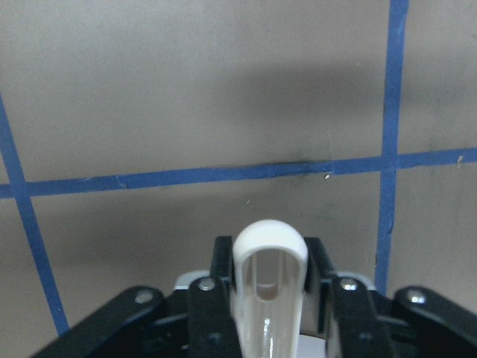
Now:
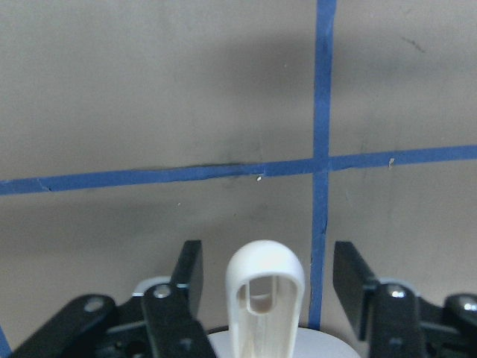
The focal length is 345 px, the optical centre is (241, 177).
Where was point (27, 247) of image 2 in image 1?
[102, 244]
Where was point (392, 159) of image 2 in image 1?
[461, 157]
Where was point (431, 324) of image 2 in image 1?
on the gripper
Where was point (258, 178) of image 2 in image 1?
[327, 176]
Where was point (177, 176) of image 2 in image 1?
[247, 174]
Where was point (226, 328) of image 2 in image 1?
hidden
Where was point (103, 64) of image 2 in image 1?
[184, 66]
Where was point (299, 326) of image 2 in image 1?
hidden
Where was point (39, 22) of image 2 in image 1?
[128, 28]
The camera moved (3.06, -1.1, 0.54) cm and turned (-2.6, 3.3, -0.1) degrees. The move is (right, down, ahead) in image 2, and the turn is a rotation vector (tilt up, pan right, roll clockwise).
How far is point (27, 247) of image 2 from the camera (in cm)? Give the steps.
Match in image 1: (102, 244)
Lens distortion: small
Corrected for the turn = (102, 244) rotated by (2.6, -3.3, 0.1) degrees = (79, 229)
Shift in x = 79 - 27 = 52 px
Pixels from centre = 79 - 241 = -162 px
Depth = (focal length * move right - pixels from centre * move ahead) / shift = (345 * 3.06 - (-162) * 0.54) / 52 = (1055.7 - (-87.48)) / 52 = 1143.18 / 52 = 22.0 cm
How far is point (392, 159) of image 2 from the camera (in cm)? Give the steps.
Match in image 1: (461, 157)
Lens distortion: small
Corrected for the turn = (461, 157) rotated by (2.6, -3.3, 0.1) degrees = (435, 143)
Shift in x = 435 - 392 = 43 px
Pixels from centre = 435 - 241 = 194 px
Depth = (focal length * move right - pixels from centre * move ahead) / shift = (345 * 3.06 - 194 * 0.54) / 43 = (1055.7 - 104.76) / 43 = 950.94 / 43 = 22.1 cm
